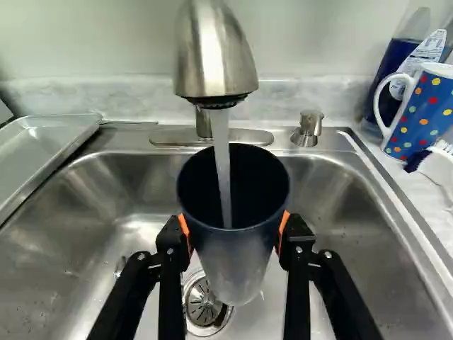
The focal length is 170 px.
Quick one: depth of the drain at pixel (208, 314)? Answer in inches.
12.7

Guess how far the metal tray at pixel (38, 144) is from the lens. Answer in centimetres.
33.6

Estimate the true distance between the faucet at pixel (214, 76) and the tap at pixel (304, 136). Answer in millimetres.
286

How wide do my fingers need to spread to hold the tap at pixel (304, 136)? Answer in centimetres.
4.2

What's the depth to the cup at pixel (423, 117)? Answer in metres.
0.237

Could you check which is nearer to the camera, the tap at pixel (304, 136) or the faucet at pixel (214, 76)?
faucet

